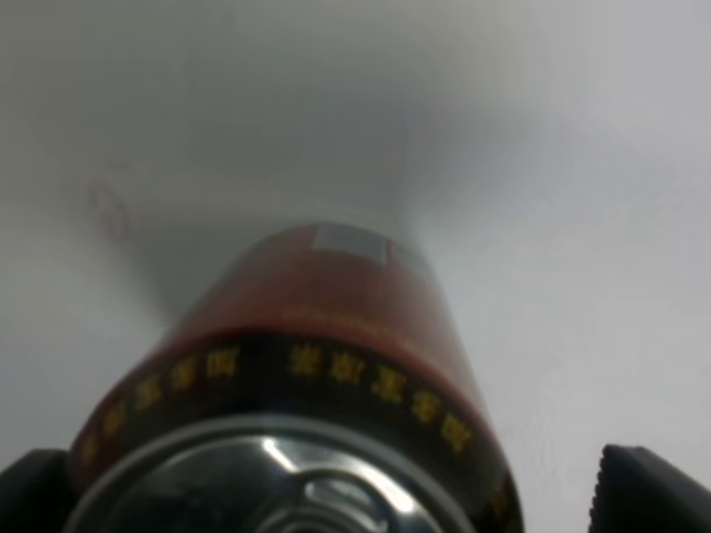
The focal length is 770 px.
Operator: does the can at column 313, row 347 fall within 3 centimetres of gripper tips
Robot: No.
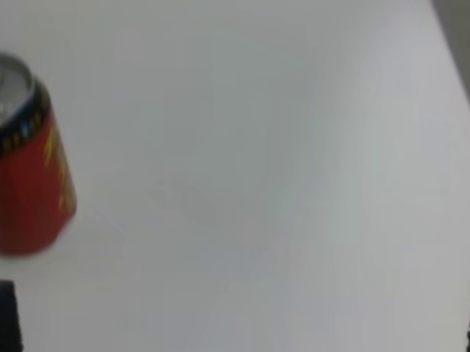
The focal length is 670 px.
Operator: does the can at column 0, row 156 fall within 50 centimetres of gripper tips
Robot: Yes.
